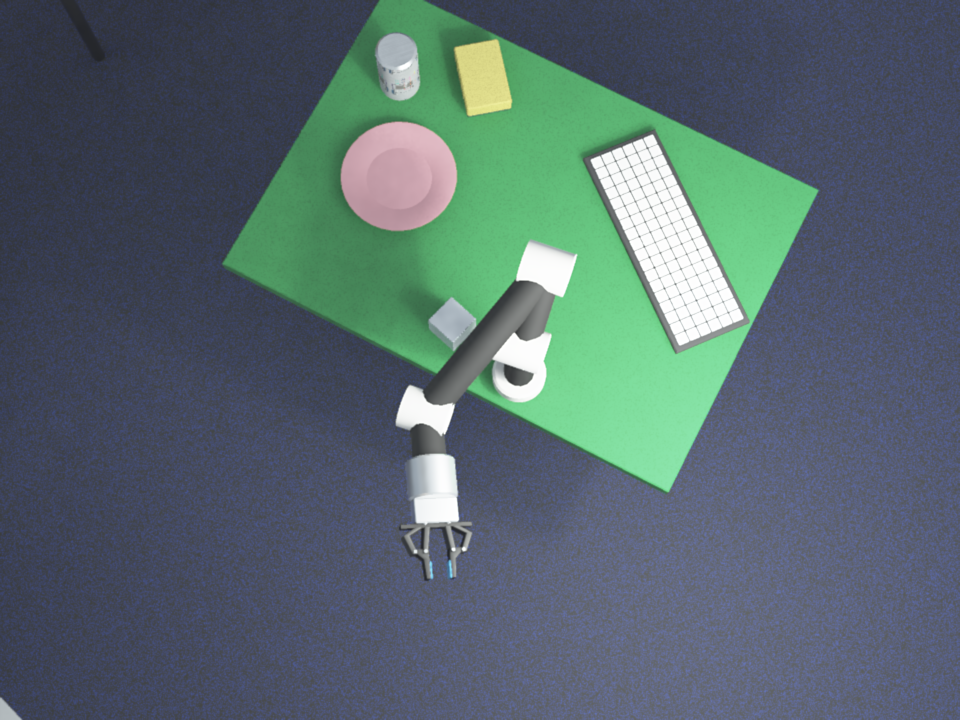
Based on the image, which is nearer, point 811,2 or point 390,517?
point 390,517

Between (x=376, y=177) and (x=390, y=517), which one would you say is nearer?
(x=376, y=177)

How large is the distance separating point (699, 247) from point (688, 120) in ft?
3.025

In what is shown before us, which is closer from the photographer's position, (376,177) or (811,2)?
(376,177)

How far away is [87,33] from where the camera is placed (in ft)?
10.168

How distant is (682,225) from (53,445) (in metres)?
1.431

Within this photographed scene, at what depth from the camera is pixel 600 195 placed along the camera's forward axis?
7.772 feet

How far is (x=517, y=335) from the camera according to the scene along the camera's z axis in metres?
2.093

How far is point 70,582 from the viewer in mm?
2941

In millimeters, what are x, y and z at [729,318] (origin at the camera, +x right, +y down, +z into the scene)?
(395, -66, 2311)

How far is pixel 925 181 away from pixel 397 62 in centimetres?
138.8

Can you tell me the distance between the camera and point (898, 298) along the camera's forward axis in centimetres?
309.0

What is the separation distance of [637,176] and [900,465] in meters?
1.016

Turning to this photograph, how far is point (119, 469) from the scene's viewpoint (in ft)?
9.836

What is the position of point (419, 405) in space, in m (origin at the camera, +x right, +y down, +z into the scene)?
(-0.087, 0.065, 2.093)

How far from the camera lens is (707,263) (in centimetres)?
233.3

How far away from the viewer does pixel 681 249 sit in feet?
7.674
